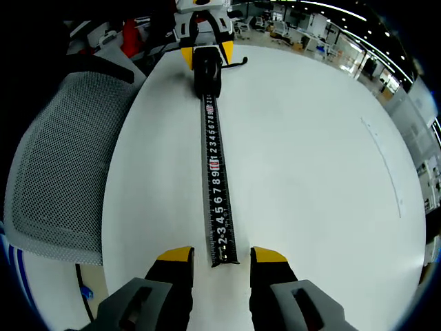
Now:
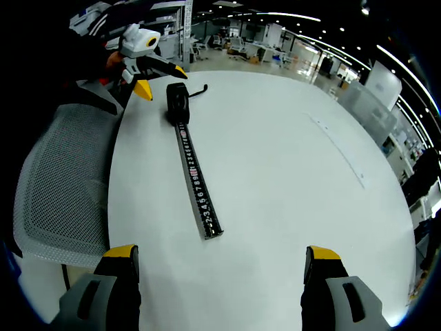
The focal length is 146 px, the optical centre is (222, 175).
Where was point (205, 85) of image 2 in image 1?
[245, 57]
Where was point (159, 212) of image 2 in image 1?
[160, 212]
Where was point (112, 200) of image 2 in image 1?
[110, 185]
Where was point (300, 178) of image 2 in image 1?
[346, 195]
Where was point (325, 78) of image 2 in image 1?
[367, 79]
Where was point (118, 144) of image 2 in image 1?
[129, 116]
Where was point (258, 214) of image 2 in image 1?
[290, 238]
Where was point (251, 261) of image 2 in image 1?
hidden
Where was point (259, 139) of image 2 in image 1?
[307, 132]
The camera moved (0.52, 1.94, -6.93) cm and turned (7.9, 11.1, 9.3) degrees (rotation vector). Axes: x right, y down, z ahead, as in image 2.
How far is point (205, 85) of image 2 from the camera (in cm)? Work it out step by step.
In image 1: (245, 57)
Lens distortion: too large to triangulate
Depth by eye ≈ 42.4 cm
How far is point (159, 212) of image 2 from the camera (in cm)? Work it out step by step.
In image 1: (160, 212)
Lens distortion: too large to triangulate
Depth by eye ≈ 19.6 cm
